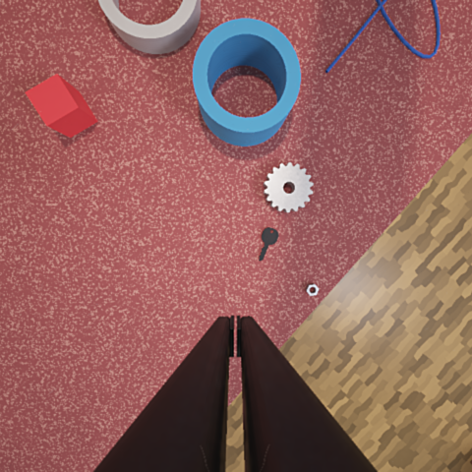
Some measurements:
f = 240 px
To be in line with the key, the fingertips should slide 3.9 centimeters right.
The gripper's remaining advance to be level with the key is 16.8 centimeters.
The straight-line distance between the gripper tips and the gear is 19.6 centimeters.
In this image, the nut sits on the gripper's right.
Measured along the approach axis, the fingertips are short of the roll of tape near x=258, y=54 by 14.4 centimeters.
